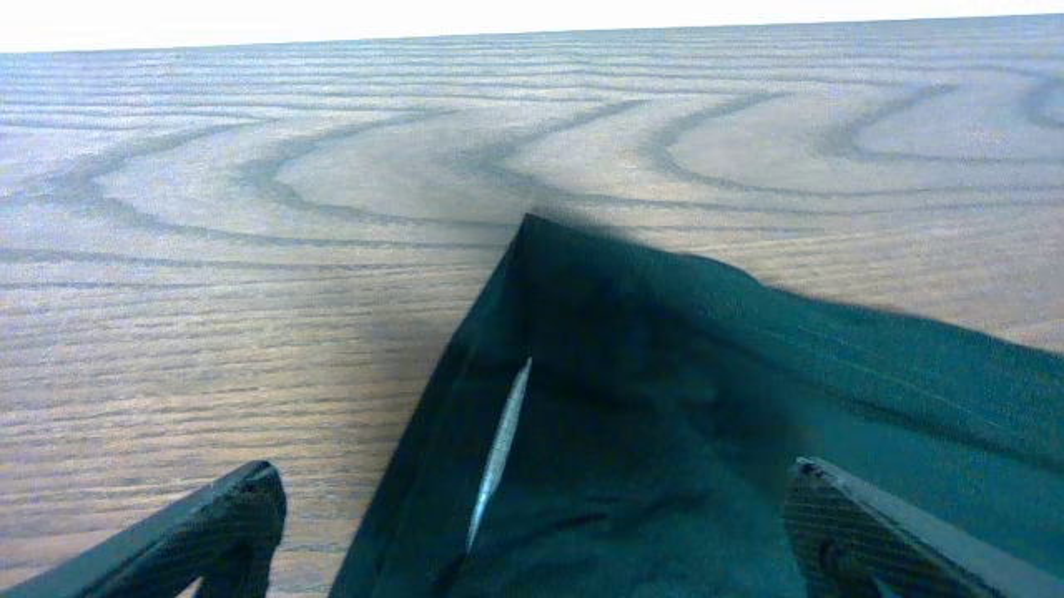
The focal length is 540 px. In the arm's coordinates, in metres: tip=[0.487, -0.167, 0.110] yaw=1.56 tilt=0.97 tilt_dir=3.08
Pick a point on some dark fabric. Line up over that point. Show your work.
Dark fabric: at (710, 376)
Spot straight below the gripper: (507, 548)
Gap right in the image: about 0.085 m
Gap up in the image: about 0.069 m
Image right, in the arm's axes = (cos(yaw), sin(yaw)) = (cos(1.56), sin(1.56)) = (0.011, 1.000)
Image up, in the arm's axes = (-sin(yaw), cos(yaw)) = (-1.000, 0.011)
Move = gap right * image right + gap up * image up = 0.085 * (0.011, 1.000) + 0.069 * (-1.000, 0.011) = (-0.068, 0.086) m
Goal = tip + move = (0.487, -0.167) + (-0.068, 0.086) = (0.419, -0.081) m
Distance to move = sqrt((-0.068)^2 + 0.086^2) = 0.110 m
Already lined up (within 0.02 m)? 0.110 >= 0.02, so no
